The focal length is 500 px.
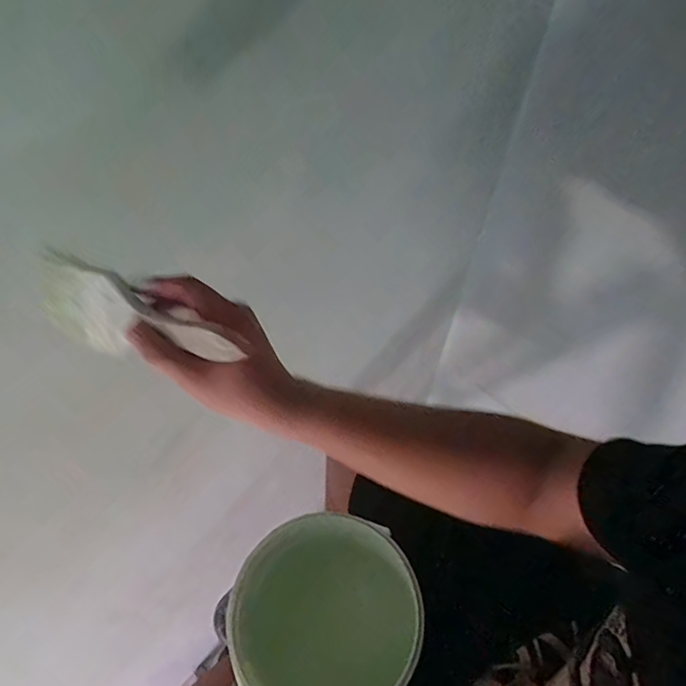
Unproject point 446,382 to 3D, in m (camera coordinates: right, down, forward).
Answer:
(0.402, 0.155, 1.946)

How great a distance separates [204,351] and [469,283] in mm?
1362

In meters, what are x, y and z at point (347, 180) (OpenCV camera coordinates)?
(0.015, -0.524, 1.609)

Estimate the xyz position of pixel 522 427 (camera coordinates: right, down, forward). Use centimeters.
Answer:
(14.5, 6.8, 40.4)

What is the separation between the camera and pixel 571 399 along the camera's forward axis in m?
1.694

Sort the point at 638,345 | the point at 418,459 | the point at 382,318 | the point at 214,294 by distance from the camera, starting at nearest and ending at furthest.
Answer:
the point at 214,294 < the point at 418,459 < the point at 638,345 < the point at 382,318

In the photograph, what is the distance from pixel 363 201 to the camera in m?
1.640

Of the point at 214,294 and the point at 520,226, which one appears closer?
the point at 214,294

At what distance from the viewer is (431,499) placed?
16.28 inches

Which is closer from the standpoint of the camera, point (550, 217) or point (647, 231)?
point (647, 231)

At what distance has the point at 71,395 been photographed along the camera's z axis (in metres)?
0.846

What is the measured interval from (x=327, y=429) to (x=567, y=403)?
154.0 cm

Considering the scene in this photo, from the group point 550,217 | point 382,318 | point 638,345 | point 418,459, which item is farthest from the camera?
point 382,318

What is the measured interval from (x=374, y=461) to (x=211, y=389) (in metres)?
0.143

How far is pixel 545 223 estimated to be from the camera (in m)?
1.234

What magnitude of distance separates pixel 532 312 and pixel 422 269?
0.381m

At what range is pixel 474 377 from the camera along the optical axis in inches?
73.02

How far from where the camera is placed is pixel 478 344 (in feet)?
5.771

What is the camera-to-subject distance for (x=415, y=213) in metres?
1.536

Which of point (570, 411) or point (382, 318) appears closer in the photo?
point (570, 411)

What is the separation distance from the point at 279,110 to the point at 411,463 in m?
1.437

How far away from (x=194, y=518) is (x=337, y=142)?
1.107 metres

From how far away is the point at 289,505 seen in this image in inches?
45.80
